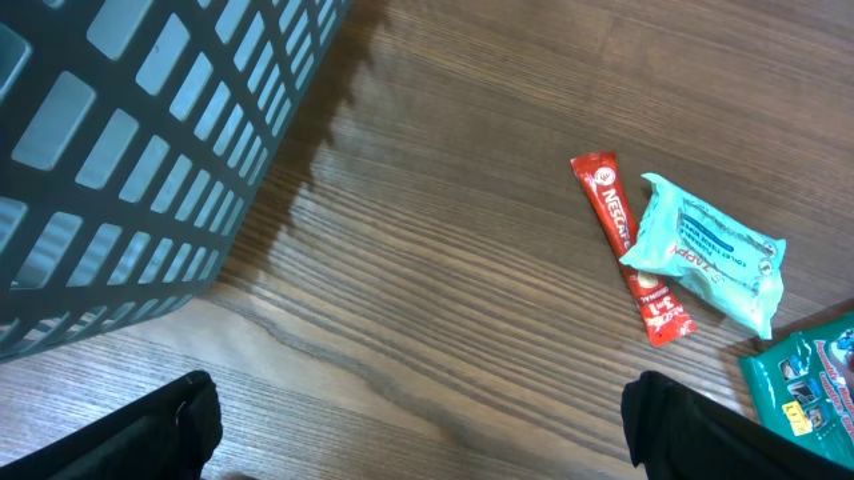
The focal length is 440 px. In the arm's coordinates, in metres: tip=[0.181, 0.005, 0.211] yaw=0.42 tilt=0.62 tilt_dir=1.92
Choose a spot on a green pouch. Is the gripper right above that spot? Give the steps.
Green pouch: pixel (798, 375)
Going straight down, the gripper lands at: (411, 335)
Error right in the image ≈ 0.283 m
Error up in the image ≈ -0.027 m
Image right, in the arm's axes = (cos(yaw), sin(yaw)) = (cos(0.42), sin(0.42)) = (0.913, 0.408)
Image up, in the arm's axes = (-sin(yaw), cos(yaw)) = (-0.408, 0.913)
Move = error right × image right + error up × image up = 0.283 × (0.913, 0.408) + (-0.027) × (-0.408, 0.913) = (0.269, 0.091) m
New position = tip + move = (0.181, 0.005) + (0.269, 0.091) = (0.450, 0.096) m
Distance to move = √(0.269² + 0.091²) = 0.284 m
Lined up (within 0.02 m)? 0.284 ≥ 0.02, so no
